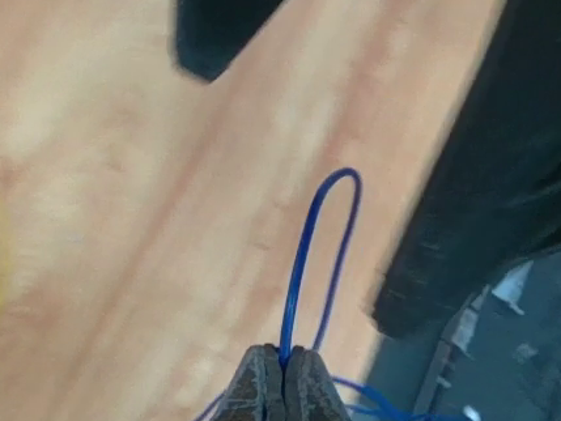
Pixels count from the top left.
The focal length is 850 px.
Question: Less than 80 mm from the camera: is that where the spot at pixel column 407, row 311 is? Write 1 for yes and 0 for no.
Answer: 0

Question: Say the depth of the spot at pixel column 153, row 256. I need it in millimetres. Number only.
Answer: 421

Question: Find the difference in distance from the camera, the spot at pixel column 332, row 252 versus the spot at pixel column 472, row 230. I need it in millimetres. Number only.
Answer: 311

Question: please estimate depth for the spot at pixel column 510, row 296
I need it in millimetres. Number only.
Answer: 452

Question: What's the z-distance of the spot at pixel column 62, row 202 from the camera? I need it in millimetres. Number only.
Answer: 421

